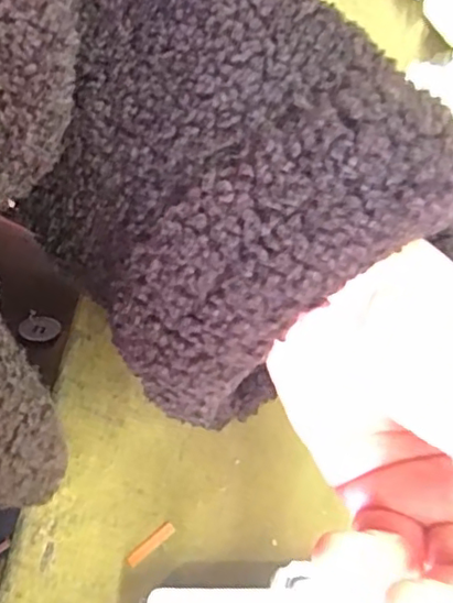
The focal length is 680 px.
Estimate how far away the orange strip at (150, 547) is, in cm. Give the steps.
Opposite edges: (127, 565), (173, 524)
Physical span ≈ 2.4 cm
Span in the image = √((173 - 127)² + (565 - 524)²) = 62 px
Depth = focal length × physical span / span in the image = 680 × 2.4 / 62 = 26.3 cm
